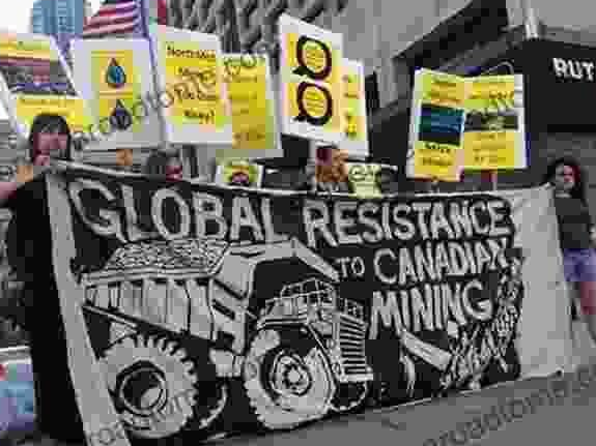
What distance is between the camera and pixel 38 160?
372 cm

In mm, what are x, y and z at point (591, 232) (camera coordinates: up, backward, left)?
(-78, -5376, -2442)

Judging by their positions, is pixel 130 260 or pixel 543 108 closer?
pixel 130 260

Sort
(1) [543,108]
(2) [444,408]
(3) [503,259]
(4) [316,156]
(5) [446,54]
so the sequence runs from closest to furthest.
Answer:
(2) [444,408]
(3) [503,259]
(4) [316,156]
(1) [543,108]
(5) [446,54]

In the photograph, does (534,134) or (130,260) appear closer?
(130,260)

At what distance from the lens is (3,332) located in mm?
17544

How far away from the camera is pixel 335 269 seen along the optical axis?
4.23 metres

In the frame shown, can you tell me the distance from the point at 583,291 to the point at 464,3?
1850 centimetres

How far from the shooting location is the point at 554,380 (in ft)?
15.8

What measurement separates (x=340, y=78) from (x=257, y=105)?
3.22 feet

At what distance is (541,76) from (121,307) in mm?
9477

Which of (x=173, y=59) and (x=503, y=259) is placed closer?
(x=503, y=259)

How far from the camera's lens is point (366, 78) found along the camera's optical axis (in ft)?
88.9

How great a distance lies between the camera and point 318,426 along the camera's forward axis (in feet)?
12.5

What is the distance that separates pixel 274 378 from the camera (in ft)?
12.4

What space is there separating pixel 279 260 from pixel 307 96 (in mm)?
2983

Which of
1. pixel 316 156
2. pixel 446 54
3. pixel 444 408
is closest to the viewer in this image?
pixel 444 408

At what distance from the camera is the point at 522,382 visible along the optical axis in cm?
479

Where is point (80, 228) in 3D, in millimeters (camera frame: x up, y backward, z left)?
(-28, -3422, 1178)

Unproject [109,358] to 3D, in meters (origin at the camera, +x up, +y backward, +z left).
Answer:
(-0.72, -3.33, 0.99)

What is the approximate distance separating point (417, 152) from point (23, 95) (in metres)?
4.36

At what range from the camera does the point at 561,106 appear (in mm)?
11053

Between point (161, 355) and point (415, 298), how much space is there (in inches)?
74.3
